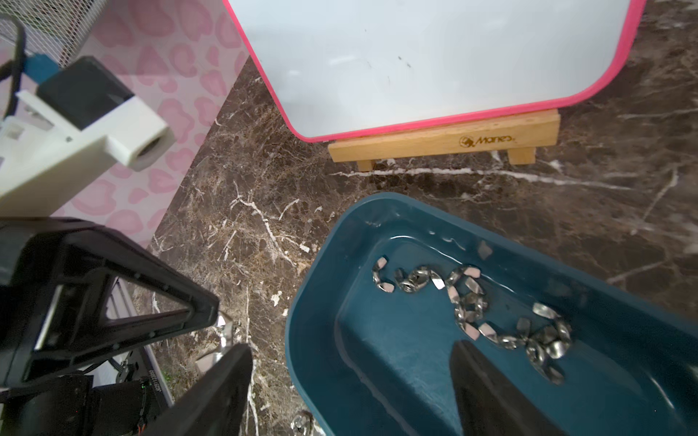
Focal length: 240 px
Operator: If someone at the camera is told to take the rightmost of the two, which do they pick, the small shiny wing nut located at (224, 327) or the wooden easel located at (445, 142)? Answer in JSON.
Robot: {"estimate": "the wooden easel"}
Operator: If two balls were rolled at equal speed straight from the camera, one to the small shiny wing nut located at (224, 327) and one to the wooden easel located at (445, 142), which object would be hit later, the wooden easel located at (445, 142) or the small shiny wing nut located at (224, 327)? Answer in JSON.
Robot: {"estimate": "the small shiny wing nut"}
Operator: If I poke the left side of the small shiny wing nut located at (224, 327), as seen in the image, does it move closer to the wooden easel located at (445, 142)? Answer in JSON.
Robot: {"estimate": "yes"}
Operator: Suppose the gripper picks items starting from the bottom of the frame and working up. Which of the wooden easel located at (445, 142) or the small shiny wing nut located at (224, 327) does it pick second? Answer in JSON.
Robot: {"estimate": "the wooden easel"}
